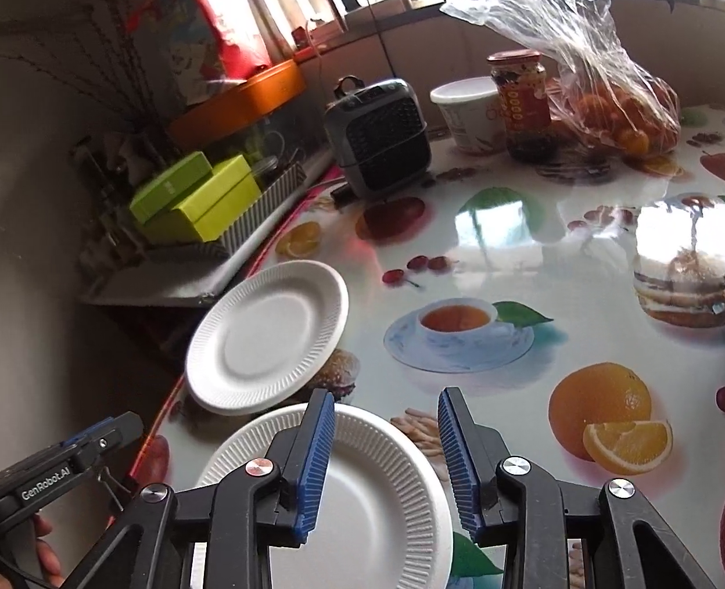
Point to a small heater. Answer: (380,138)
How far back from the lens is the jar? Answer in a sentence. Answer: The estimated depth of the jar from the camera is 33.2 centimeters.
From the camera, how far is the spot at pixel (287,343)? Answer in a sentence. Answer: The depth at the spot at pixel (287,343) is 30.7 centimeters.
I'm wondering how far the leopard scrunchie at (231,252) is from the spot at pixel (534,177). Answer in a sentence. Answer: I can't find the leopard scrunchie in this picture.
Is it more than 20 centimeters from the camera to the tub? Answer: Yes
